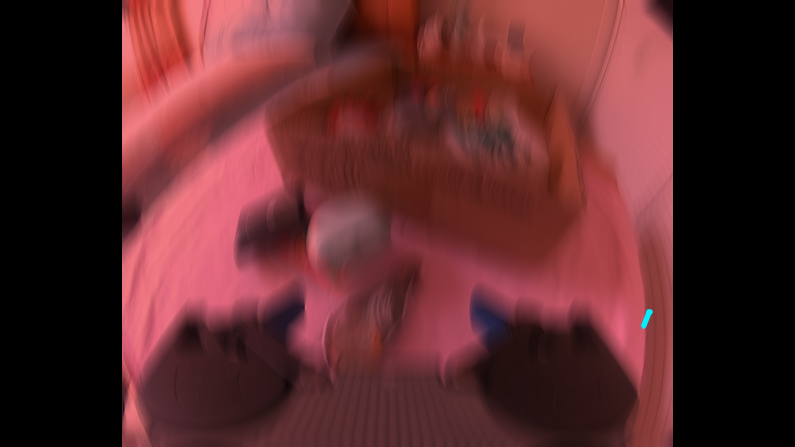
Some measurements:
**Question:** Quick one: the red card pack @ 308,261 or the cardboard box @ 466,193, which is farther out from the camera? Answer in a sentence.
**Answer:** The red card pack is deeper.

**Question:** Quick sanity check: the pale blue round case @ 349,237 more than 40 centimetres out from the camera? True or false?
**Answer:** False

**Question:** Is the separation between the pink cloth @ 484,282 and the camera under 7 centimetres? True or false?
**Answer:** False

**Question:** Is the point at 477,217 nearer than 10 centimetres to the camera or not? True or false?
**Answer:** False

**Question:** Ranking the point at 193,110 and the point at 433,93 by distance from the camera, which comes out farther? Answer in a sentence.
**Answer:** The point at 193,110 is the farther one.

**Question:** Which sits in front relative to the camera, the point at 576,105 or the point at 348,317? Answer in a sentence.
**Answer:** The point at 348,317 is the nearer one.

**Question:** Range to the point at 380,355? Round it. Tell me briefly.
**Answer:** 14 centimetres, roughly.

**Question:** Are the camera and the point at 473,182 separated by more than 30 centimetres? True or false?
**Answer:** False

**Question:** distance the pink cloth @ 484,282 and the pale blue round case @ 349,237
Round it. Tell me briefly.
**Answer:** About 10 centimetres.

